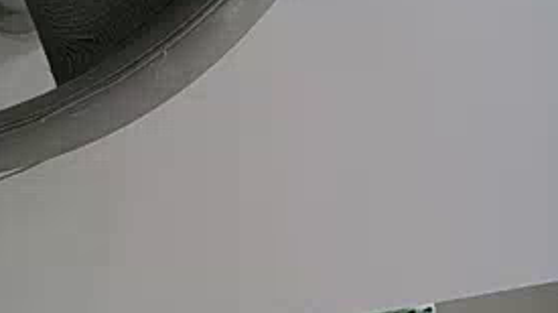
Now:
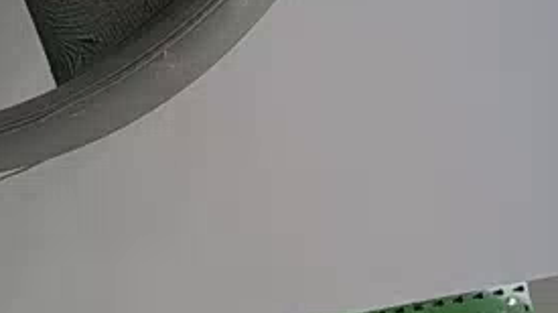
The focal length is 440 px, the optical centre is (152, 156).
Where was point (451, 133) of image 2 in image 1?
[341, 200]
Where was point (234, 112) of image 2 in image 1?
[183, 176]
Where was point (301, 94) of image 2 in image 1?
[234, 165]
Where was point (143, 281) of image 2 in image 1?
[105, 305]
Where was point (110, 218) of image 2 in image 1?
[82, 254]
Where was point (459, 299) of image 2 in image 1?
out of view
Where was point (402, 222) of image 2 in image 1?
[304, 265]
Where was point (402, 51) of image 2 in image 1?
[309, 138]
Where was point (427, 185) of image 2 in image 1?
[323, 238]
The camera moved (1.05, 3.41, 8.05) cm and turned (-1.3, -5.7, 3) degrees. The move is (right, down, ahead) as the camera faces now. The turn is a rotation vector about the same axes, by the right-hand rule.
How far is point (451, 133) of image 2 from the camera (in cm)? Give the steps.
Same point in image 1: (341, 200)
Lens distortion: small
Without the rotation = (341, 200) rotated by (1.3, 5.7, -3) degrees = (397, 180)
Disparity in x = 397 - 451 = -54 px
Pixels from centre = 397 - 152 = 245 px
Depth = (focal length * move right - pixels from centre * move ahead) / disparity = (440 * 1.05 - 245 * 8.05) / (-54) = (462 - 1972.25) / (-54) = -1510.25 / (-54) = 28.0 cm
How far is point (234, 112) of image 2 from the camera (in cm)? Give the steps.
Same point in image 1: (183, 176)
Lens distortion: small
Without the rotation = (183, 176) rotated by (1.3, 5.7, -3) degrees = (228, 163)
Disparity in y = 163 - 112 = 51 px
Pixels from centre = 163 - 156 = 7 px
Depth = (focal length * move down - pixels from centre * move ahead) / disparity = (440 * 3.41 - 7 * 8.05) / 51 = (1500.4 - 56.35) / 51 = 1444.05 / 51 = 28.3 cm
